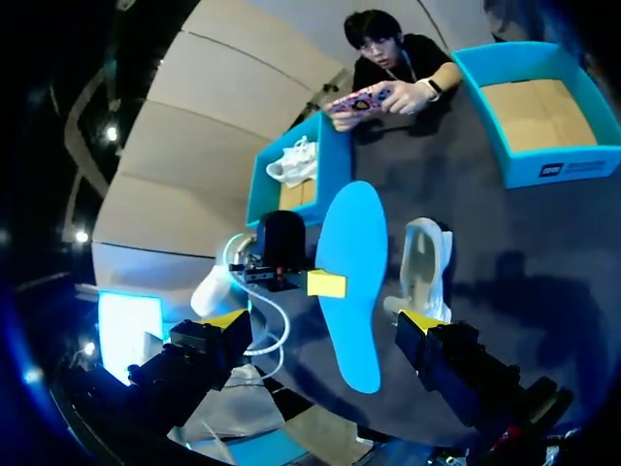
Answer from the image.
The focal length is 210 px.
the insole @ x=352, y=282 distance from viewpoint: 0.20 meters
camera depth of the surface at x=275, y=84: 1.67 meters
